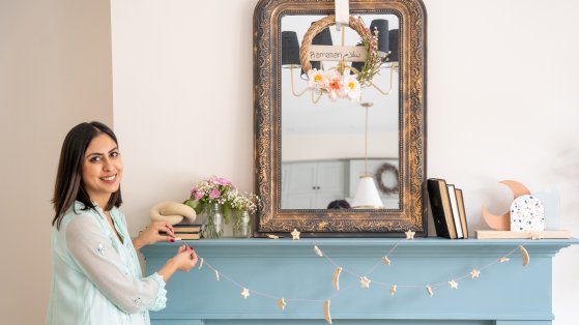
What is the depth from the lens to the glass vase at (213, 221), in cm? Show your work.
Edge pixels: (213, 203), (213, 238)
True span across the line of sight ≈ 13.9 cm
Apparent span = 238 - 203 = 35 px
Focal length ≈ 580 px
Distance from the camera = focal length × true span / apparent span = 580 × 13.9 / 35 = 230.3 cm
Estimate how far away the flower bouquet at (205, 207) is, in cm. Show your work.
Edge pixels: (219, 177), (203, 236)
True span across the line of sight ≈ 23.8 cm
Apparent span = √((219 - 203)² + (236 - 177)²) = 61 px
Distance from the camera = focal length × true span / apparent span = 580 × 23.8 / 61 = 226.3 cm
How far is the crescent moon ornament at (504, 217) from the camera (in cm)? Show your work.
Edge pixels: (518, 181), (490, 229)
True span across the line of sight ≈ 21.2 cm
Apparent span = √((518 - 490)² + (229 - 181)²) = 56 px
Distance from the camera = focal length × true span / apparent span = 580 × 21.2 / 56 = 219.6 cm
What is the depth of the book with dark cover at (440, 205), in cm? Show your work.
Edge pixels: (434, 178), (447, 238)
True span across the line of sight ≈ 23.2 cm
Apparent span = √((447 - 434)² + (238 - 178)²) = 61 px
Distance from the camera = focal length × true span / apparent span = 580 × 23.2 / 61 = 220.6 cm
